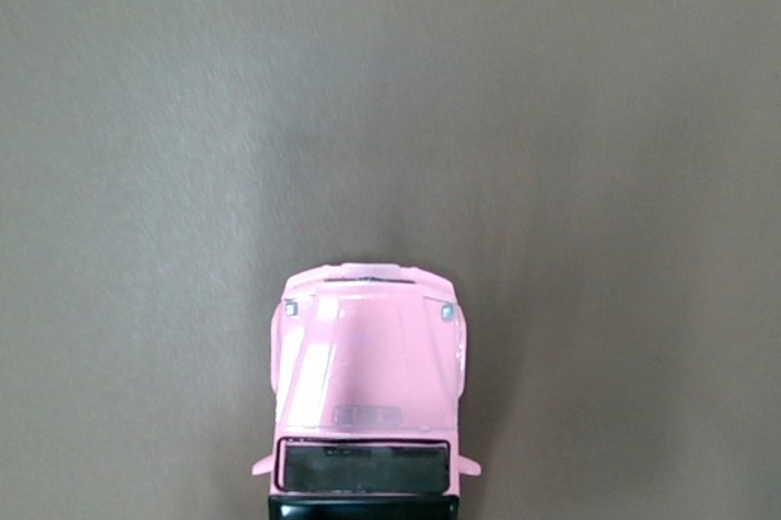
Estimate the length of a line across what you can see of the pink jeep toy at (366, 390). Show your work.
Physical size ≈ 5.8 cm
Edge pixels: (366, 265), (366, 493)
Size in pixels = 493 - 265 = 228 px
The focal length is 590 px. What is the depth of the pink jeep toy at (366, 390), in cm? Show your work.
Depth = focal length * physical size / size in pixels = 590 * 5.8 / 228 = 15.0 cm
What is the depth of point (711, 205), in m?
0.17
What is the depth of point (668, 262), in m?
0.18
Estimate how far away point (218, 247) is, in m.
0.17
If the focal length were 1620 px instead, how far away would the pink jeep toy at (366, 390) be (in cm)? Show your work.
Depth = focal length * physical size / size in pixels = 1620 * 5.8 / 228 = 41.2 cm
